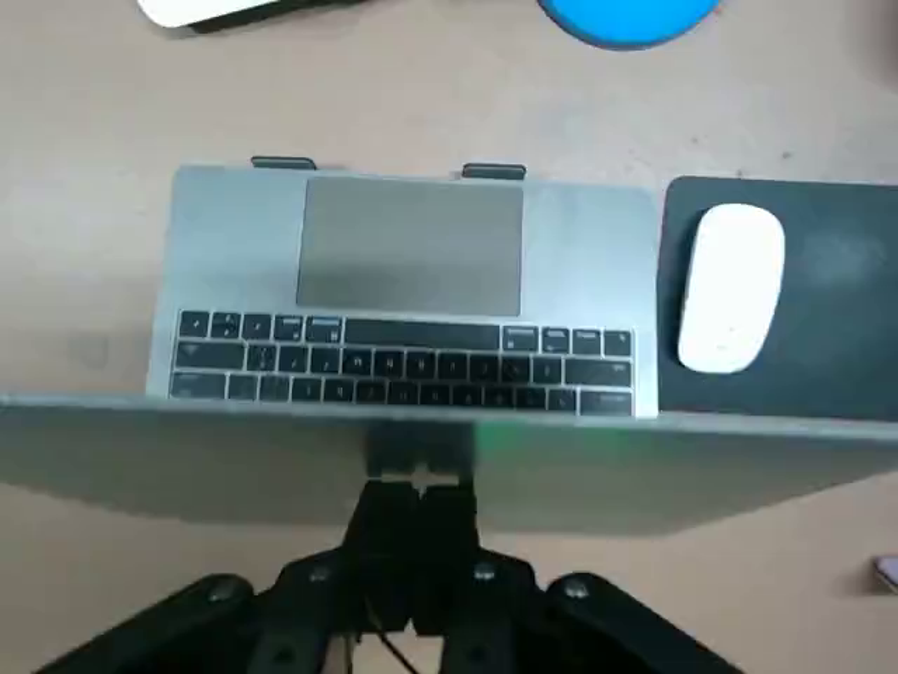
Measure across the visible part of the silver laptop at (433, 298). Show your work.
True size ≈ 29.6 cm
Edge pixels: (161, 286), (653, 308)
Apparent size = √((653 - 161)² + (308 - 286)²) = 492 px
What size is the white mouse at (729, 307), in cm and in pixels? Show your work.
True size ≈ 11.1 cm
Edge pixels: (718, 372), (747, 205)
Apparent size = √((747 - 718)² + (372 - 205)²) = 169 px
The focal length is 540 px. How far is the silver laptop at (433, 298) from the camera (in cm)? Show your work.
Distance = focal length × true size / apparent size = 540 × 29.6 / 492 = 32.5 cm
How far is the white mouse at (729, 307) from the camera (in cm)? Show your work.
Distance = focal length × true size / apparent size = 540 × 11.1 / 169 = 35.5 cm
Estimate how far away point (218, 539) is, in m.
0.42
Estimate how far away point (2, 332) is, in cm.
39.1
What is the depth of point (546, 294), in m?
0.33
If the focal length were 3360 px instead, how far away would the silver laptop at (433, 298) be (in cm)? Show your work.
Distance = focal length × true size / apparent size = 3360 × 29.6 / 492 = 202.1 cm
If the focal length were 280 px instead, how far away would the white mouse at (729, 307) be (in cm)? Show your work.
Distance = focal length × true size / apparent size = 280 × 11.1 / 169 = 18.4 cm
